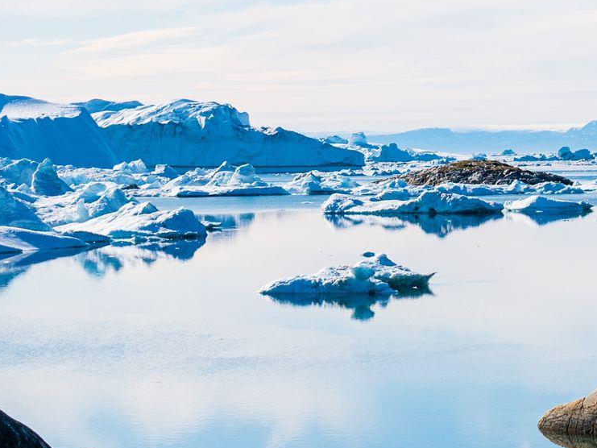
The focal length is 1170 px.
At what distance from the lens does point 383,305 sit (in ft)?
173

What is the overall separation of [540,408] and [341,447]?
603 centimetres

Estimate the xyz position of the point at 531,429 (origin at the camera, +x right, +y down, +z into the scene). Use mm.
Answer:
(5839, 5123, 29380)

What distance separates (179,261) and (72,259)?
721 centimetres

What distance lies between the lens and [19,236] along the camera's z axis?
82.9 meters

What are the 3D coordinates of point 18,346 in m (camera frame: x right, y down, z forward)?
(-9.99, 4.36, 45.05)

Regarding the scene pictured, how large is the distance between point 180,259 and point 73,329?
27.6 m

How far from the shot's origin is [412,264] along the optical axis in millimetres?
70189

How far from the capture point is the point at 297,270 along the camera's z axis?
226ft

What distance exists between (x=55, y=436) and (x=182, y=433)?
314cm

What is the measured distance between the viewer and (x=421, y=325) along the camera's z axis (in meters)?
46.8

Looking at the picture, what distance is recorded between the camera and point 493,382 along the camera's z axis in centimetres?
3516

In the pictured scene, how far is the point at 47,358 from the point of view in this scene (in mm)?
42412

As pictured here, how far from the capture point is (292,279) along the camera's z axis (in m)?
56.7

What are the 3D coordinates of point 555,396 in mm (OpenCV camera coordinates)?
(7176, 4825, 32605)

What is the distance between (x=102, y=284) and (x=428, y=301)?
19252 millimetres

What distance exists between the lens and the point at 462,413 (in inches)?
1240
